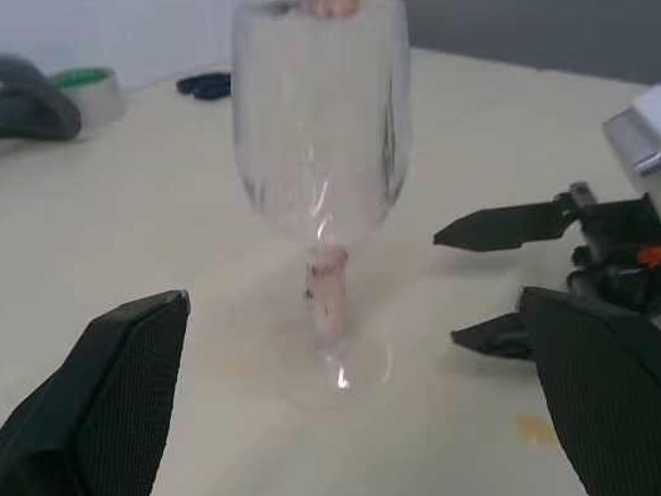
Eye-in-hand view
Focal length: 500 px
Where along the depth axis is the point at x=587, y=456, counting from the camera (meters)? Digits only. 0.078
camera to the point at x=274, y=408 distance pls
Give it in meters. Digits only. 0.234
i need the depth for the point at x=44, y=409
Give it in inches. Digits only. 2.3
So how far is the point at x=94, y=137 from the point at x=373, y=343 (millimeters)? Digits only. 405
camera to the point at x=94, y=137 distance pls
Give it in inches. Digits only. 20.3
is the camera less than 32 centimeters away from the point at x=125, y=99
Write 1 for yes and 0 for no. 0
